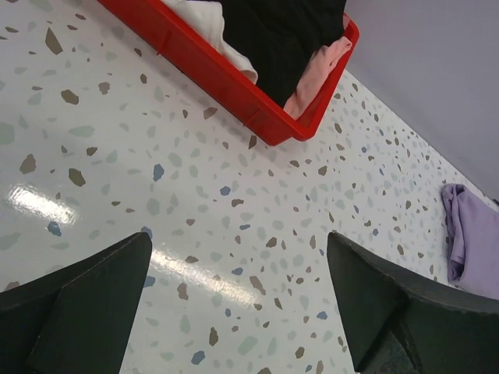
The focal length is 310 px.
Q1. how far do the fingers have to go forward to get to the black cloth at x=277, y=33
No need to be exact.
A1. 0.34 meters

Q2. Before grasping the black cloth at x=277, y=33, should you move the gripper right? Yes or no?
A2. yes

